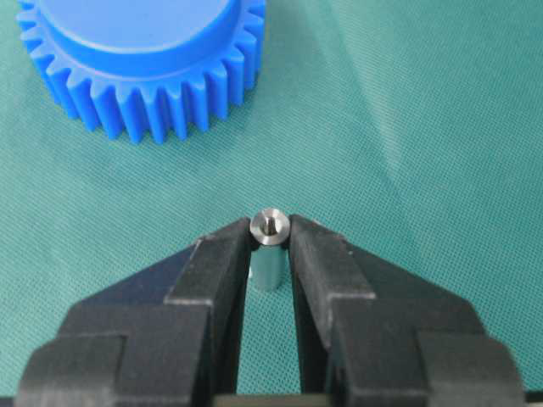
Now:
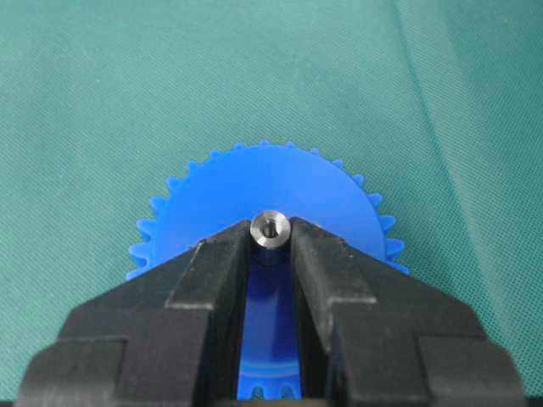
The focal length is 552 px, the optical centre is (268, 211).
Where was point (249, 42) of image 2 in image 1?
out of view
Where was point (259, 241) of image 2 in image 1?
moved
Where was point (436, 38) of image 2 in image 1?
out of view
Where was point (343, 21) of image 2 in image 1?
out of view
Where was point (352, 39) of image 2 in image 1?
out of view
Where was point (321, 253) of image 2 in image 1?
on the gripper
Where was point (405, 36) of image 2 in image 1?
out of view
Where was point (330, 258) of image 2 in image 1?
on the gripper
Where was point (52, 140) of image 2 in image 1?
out of view
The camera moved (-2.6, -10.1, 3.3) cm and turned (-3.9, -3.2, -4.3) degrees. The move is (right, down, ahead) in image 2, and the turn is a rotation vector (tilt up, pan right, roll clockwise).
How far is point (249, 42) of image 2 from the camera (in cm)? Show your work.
In image 1: out of view, so can't triangulate
Depth by eye ≈ 25.1 cm
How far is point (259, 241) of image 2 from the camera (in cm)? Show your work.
In image 1: it moved, so can't triangulate
Depth by eye ≈ 15.7 cm
